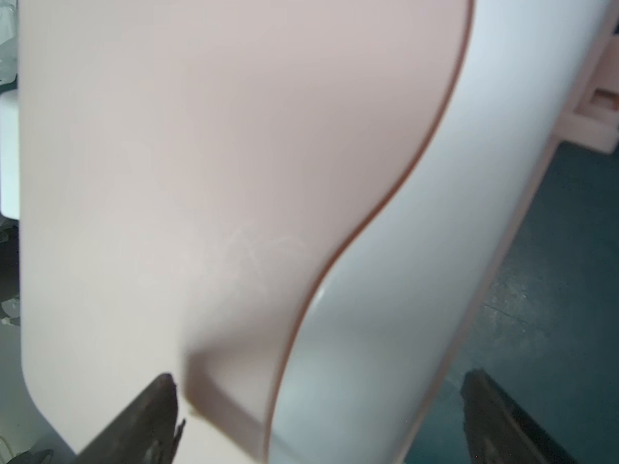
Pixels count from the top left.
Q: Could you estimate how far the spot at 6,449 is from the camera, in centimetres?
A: Approximately 67.4 centimetres
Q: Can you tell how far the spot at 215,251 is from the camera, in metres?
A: Approximately 0.089 metres
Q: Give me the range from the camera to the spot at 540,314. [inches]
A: Approximately 7.9 inches
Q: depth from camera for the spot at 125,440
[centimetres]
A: Approximately 8.1 centimetres
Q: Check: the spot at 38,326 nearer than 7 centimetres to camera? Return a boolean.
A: False
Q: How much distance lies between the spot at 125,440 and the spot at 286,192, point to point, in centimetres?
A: Approximately 6.3 centimetres
